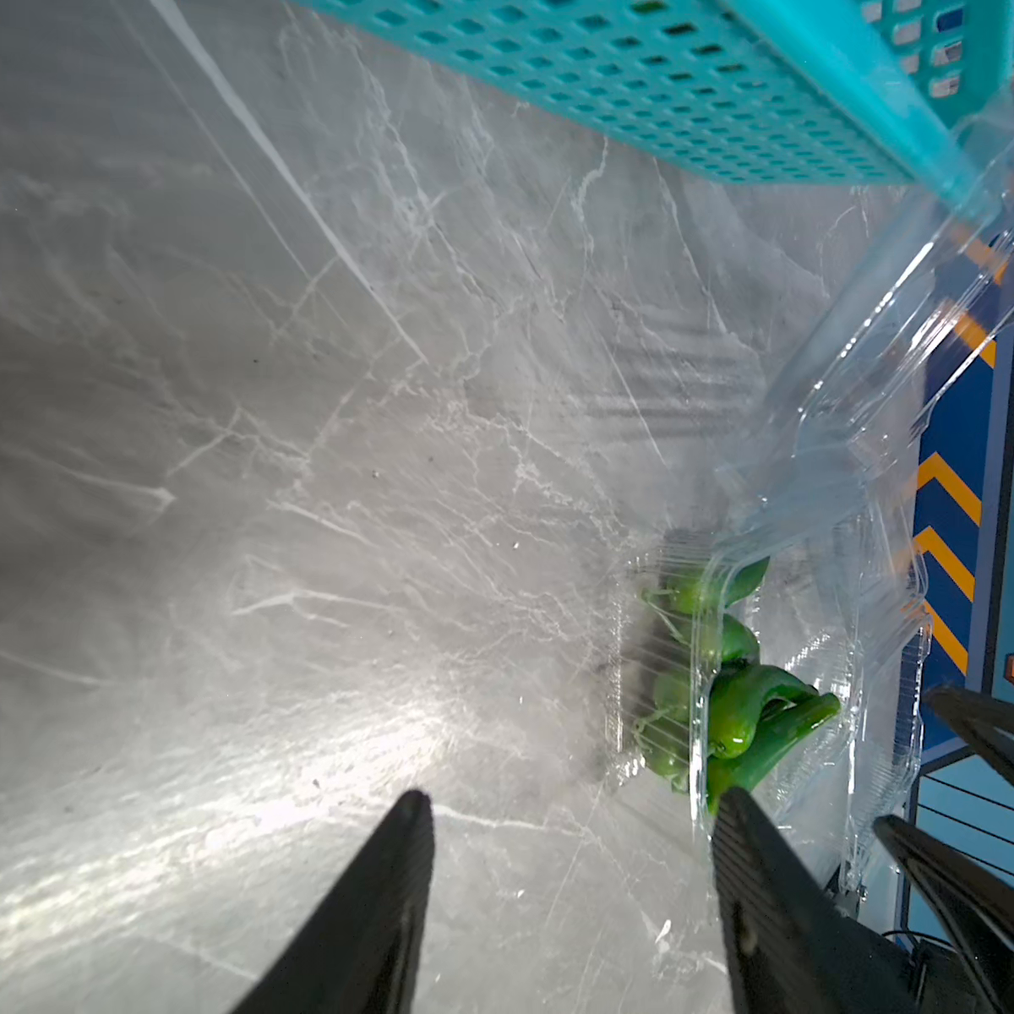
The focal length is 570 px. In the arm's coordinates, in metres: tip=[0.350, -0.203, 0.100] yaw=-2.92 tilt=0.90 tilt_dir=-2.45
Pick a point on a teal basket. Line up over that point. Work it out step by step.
Teal basket: at (706, 82)
Going straight down, the gripper lands at: (346, 679)
Error right in the picture: about 0.064 m
Error up in the picture: about 0.140 m
Picture right, in the arm's axes = (cos(yaw), sin(yaw)) = (cos(-2.92), sin(-2.92)) = (-0.976, -0.220)
Picture up, in the arm's axes = (-sin(yaw), cos(yaw)) = (0.220, -0.976)
Move = error right * picture right + error up * picture up = 0.064 * (-0.976, -0.220) + 0.140 * (0.220, -0.976) = (-0.032, -0.151) m
Goal = tip + move = (0.350, -0.203) + (-0.032, -0.151) = (0.318, -0.354) m
Distance to move = sqrt((-0.032)^2 + (-0.151)^2) = 0.154 m
Lined up before the move (within 0.02 m)? 0.154 >= 0.02, so no
